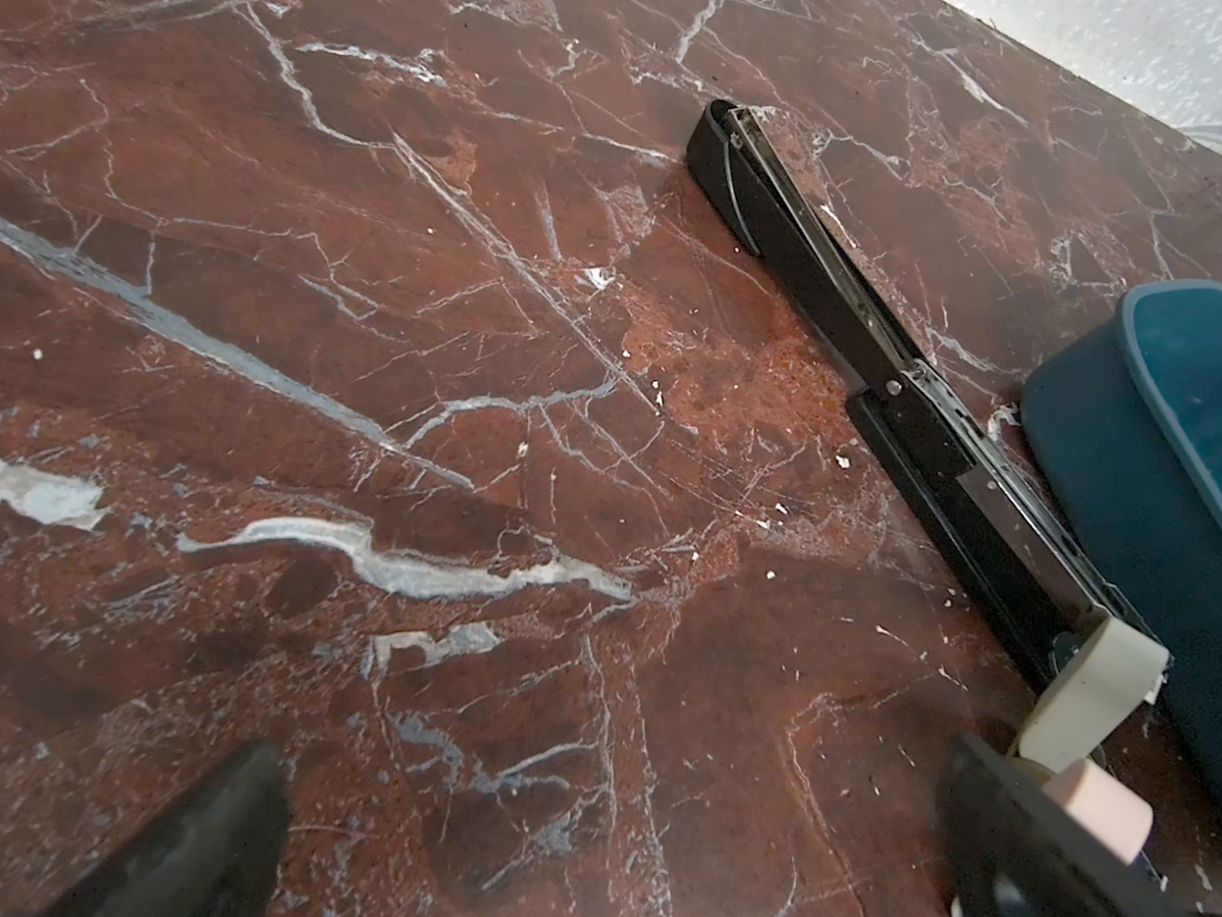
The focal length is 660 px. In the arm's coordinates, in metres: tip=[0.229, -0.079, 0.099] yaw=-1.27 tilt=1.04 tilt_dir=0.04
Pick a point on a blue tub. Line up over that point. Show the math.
Blue tub: at (1203, 411)
Going straight down, the gripper lands at: (452, 790)
Offset right in the image ≈ 0.397 m
Offset up in the image ≈ 0.172 m
Image right, in the arm's axes = (cos(yaw), sin(yaw)) = (cos(-1.27), sin(-1.27)) = (0.296, -0.955)
Image up, in the arm's axes = (-sin(yaw), cos(yaw)) = (0.955, 0.296)
Move = offset right × image right + offset up × image up = 0.397 × (0.296, -0.955) + 0.172 × (0.955, 0.296) = (0.282, -0.328) m
New position = tip + move = (0.229, -0.079) + (0.282, -0.328) = (0.511, -0.407) m
Length of the move = √(0.282² + (-0.328)²) = 0.433 m
Lined up before the move (within 0.02 m)? 0.433 ≥ 0.02, so no
